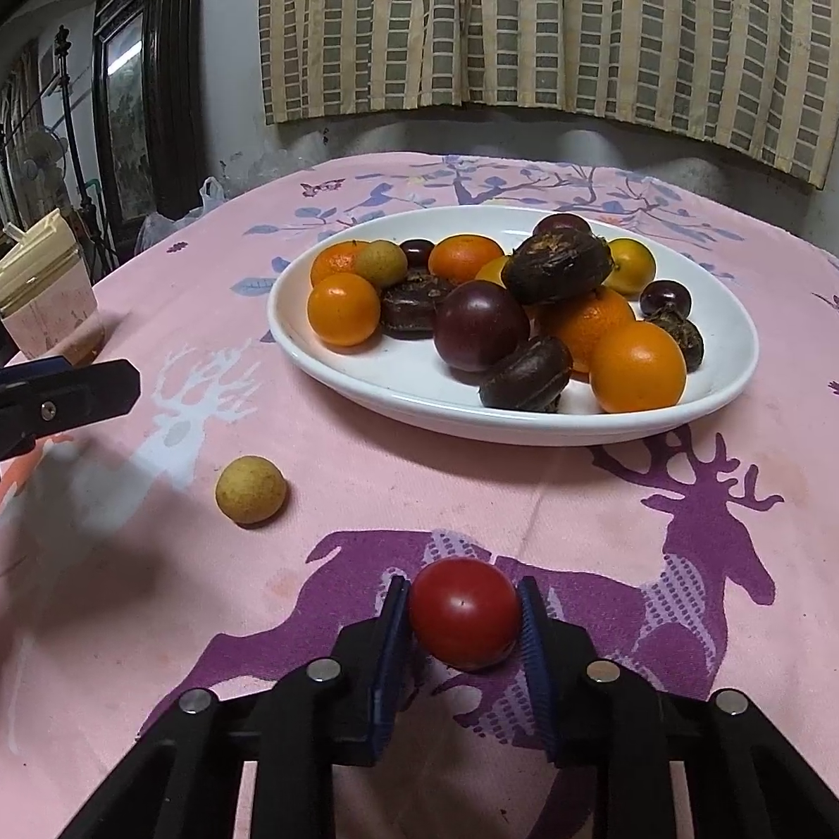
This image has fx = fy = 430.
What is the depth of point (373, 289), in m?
0.185
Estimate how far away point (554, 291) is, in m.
0.151
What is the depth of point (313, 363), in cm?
14.4
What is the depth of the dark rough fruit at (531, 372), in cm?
14.5
